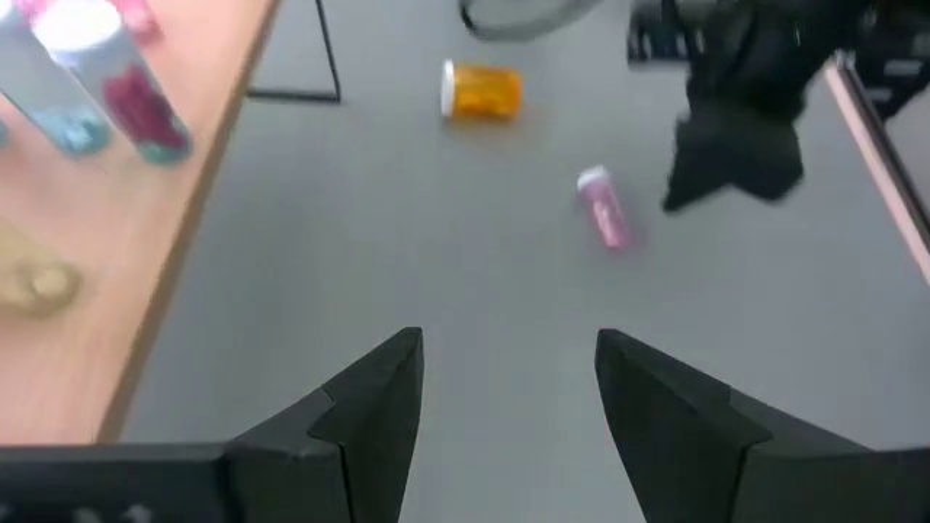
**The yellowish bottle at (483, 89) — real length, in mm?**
71 mm

